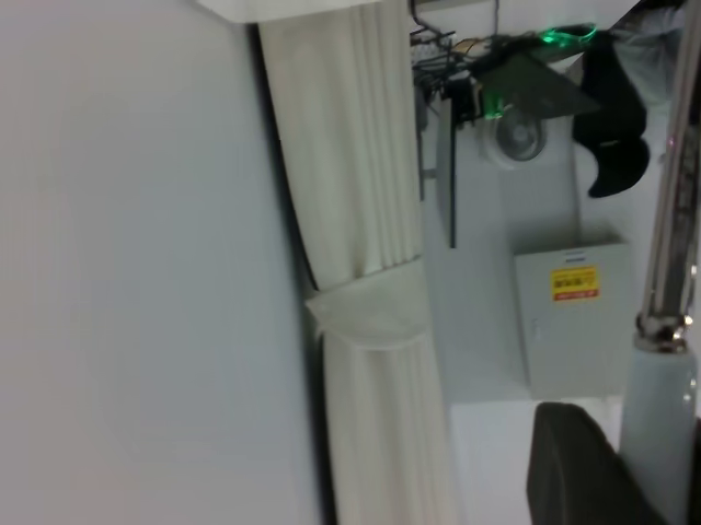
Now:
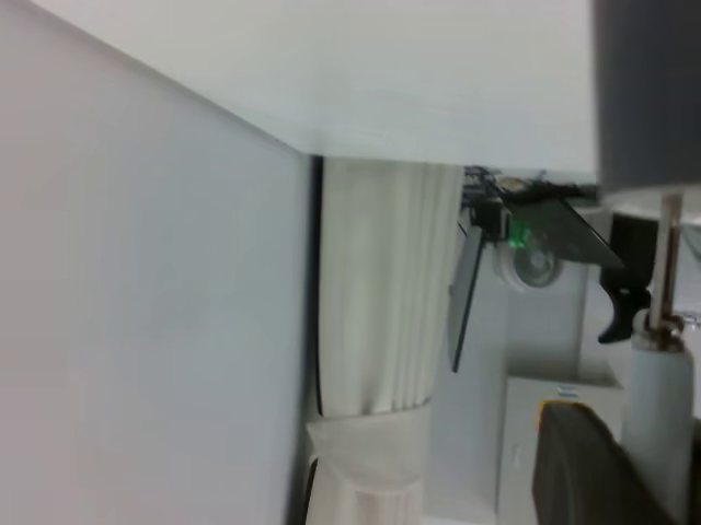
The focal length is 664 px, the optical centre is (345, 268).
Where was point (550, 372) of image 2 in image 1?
[554, 243]
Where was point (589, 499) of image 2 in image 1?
on the gripper
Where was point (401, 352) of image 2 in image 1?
[379, 209]
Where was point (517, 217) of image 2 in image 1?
[487, 85]
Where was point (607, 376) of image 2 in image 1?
[610, 234]
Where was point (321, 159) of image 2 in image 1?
[256, 29]
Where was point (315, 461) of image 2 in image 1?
[321, 334]
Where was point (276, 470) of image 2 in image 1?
[282, 343]
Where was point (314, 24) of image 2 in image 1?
out of view
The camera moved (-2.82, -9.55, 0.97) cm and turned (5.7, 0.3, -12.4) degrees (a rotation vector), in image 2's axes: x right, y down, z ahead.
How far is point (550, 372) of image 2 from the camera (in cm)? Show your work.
Same point in image 1: (554, 243)
Lens distortion: small
Corrected for the turn = (554, 243) rotated by (-5.7, -0.3, 12.4) degrees = (545, 354)
Shift in y = 354 - 372 = -18 px
Pixels from centre = 354 - 268 = 86 px
Depth = (focal length * move down - pixels from centre * move ahead) / shift = (664 * (-9.55) - 86 * 0.97) / (-18) = (-6341.2 - 83.42) / (-18) = -6424.62 / (-18) = 356.9 cm
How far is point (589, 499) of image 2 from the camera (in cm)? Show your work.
Same point in image 1: it moves with the camera, so can't triangulate
Depth: about 9.0 cm
